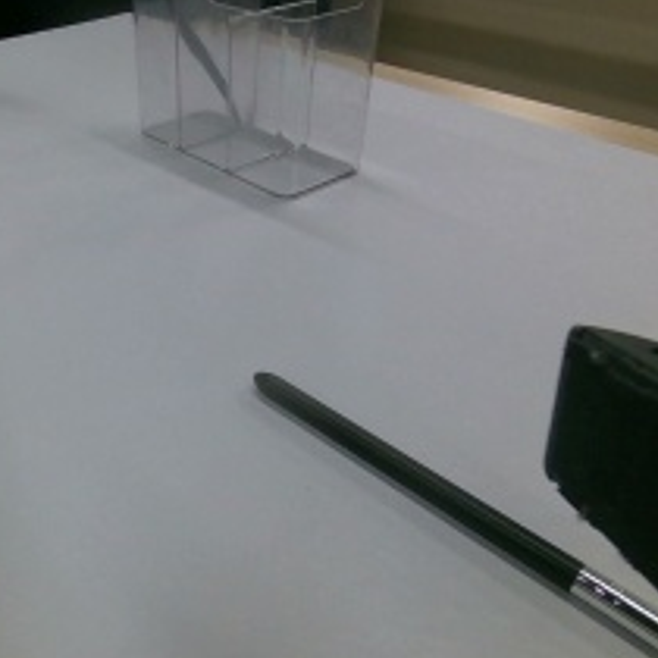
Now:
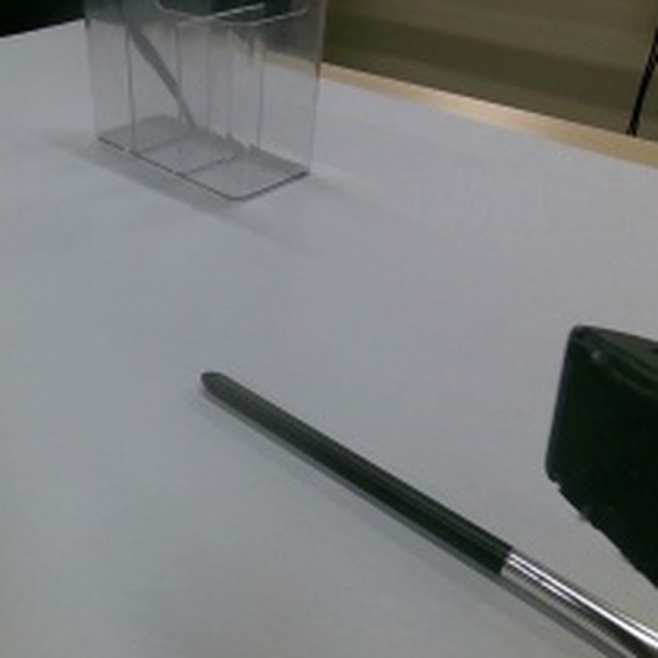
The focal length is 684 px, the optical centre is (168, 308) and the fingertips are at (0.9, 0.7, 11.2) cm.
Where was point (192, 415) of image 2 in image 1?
[242, 415]
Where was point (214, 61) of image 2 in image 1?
[264, 57]
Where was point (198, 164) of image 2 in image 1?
[245, 161]
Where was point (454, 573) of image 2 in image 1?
[522, 589]
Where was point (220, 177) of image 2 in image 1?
[267, 174]
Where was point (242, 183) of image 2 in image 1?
[290, 181]
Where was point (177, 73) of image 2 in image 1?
[226, 69]
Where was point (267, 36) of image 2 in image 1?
[319, 32]
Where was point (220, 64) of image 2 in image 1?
[271, 60]
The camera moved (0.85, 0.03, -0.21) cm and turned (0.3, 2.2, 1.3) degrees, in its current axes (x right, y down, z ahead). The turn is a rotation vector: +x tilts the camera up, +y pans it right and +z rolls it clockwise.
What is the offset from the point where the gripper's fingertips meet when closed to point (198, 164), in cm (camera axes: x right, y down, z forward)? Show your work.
Same point in image 1: (245, 161)
Lens distortion: small
With the camera's turn undone = (245, 161) rotated by (-0.3, -2.2, -1.3) degrees = (215, 164)
Parallax in x = 215 - 198 = 17 px
Pixels from centre = 215 - 168 = 47 px
Depth = (focal length * move right - pixels from centre * move ahead) / parallax = (684 * 0.85 - 47 * (-0.21)) / 17 = (581.4 - (-9.87)) / 17 = 591.27 / 17 = 34.8 cm
Right of the camera = (x - centre x) * depth / focal length = (198 - 168) * 34.8 / 684 = 1.5 cm
Down from the camera = (y - centre y) * depth / focal length = (164 - 308) * 34.8 / 684 = -7.3 cm
Offset = (right, down, depth) - fingertips = (1.5, -7.3, 34.8) - (0.9, 0.7, 11.2) = (0.6, -8.0, 23.6) cm
Is that point where the fingertips would close? no
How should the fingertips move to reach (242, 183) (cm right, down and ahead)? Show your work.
Same point in image 1: (290, 181)
Lens distortion: small
With the camera's turn undone = (290, 181) rotated by (-0.3, -2.2, -1.3) degrees = (260, 183)
Parallax in x = 260 - 242 = 18 px
Pixels from centre = 260 - 168 = 92 px
Depth = (focal length * move right - pixels from centre * move ahead) / parallax = (684 * 0.85 - 92 * (-0.21)) / 18 = (581.4 - (-19.32)) / 18 = 600.72 / 18 = 33.4 cm
Right of the camera = (x - centre x) * depth / focal length = (242 - 168) * 33.4 / 684 = 3.6 cm
Down from the camera = (y - centre y) * depth / focal length = (183 - 308) * 33.4 / 684 = -6.1 cm
Offset = (right, down, depth) - fingertips = (3.6, -6.1, 33.4) - (0.9, 0.7, 11.2) = (2.7, -6.8, 22.2) cm
Is that point where the fingertips would close? no
